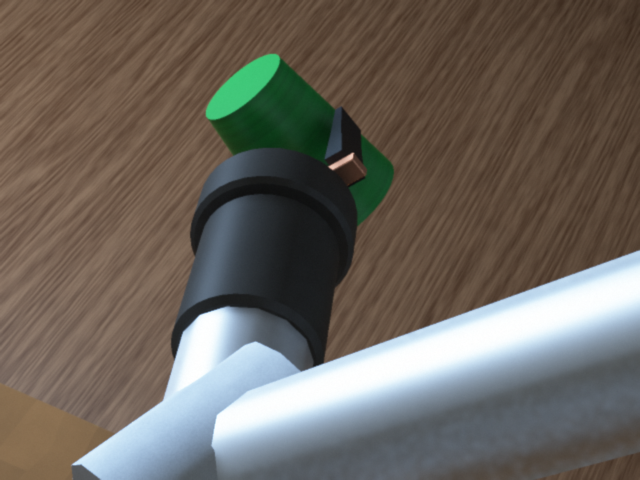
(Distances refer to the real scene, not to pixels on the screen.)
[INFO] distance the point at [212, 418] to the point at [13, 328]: 1.87 m.
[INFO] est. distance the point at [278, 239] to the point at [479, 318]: 0.16 m.
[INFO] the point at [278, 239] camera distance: 0.52 m.
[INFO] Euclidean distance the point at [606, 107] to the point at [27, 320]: 1.31 m.
